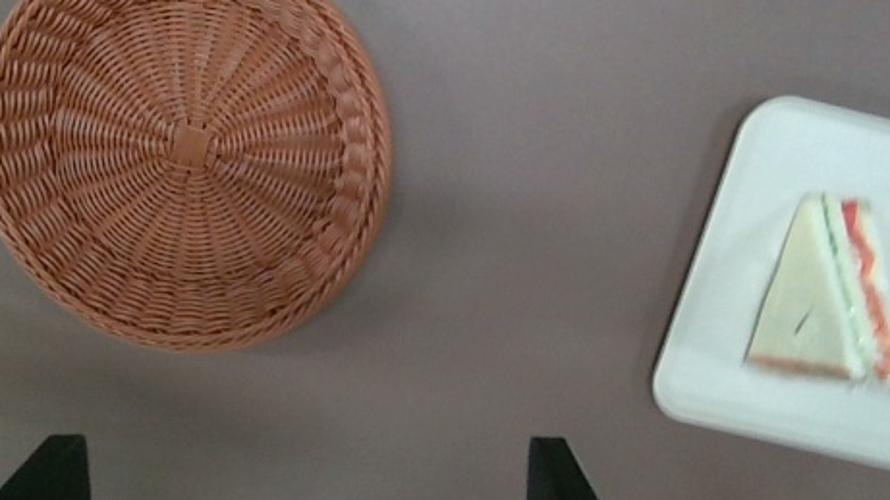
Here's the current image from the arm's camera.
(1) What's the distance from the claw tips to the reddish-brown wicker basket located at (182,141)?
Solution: About 42.9 cm.
